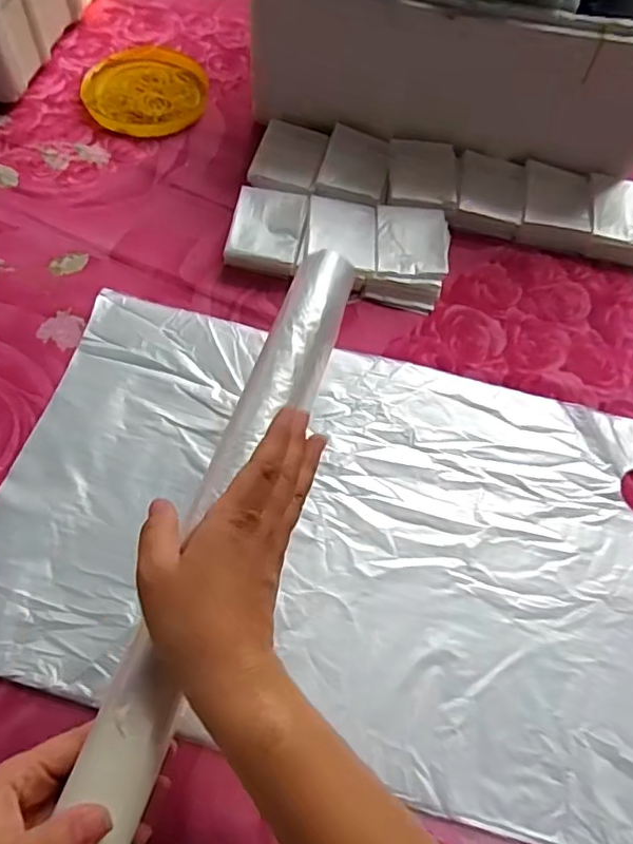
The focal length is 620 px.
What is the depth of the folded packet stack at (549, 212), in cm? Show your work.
Edge pixels: (553, 167), (554, 251)
Physical size ≈ 8.3 cm
Size in the image = √((554 - 553)² + (251 - 167)²) = 84 px
Depth = focal length × physical size / size in the image = 620 × 8.3 / 84 = 61.3 cm
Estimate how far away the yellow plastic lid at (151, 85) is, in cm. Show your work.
Edge pixels: (79, 91), (208, 91)
Physical size ≈ 14.3 cm
Size in the image = 208 - 79 = 129 px
Depth = focal length × physical size / size in the image = 620 × 14.3 / 129 = 68.7 cm
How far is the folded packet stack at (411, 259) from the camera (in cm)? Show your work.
Edge pixels: (417, 208), (400, 307)
Physical size ≈ 9.3 cm
Size in the image = √((417 - 400)² + (307 - 208)²) = 100 px
Depth = focal length × physical size / size in the image = 620 × 9.3 / 100 = 57.7 cm
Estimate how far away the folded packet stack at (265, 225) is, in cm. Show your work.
Edge pixels: (275, 190), (259, 273)
Physical size ≈ 7.9 cm
Size in the image = √((275 - 259)² + (273 - 190)²) = 85 px
Depth = focal length × physical size / size in the image = 620 × 7.9 / 85 = 57.6 cm
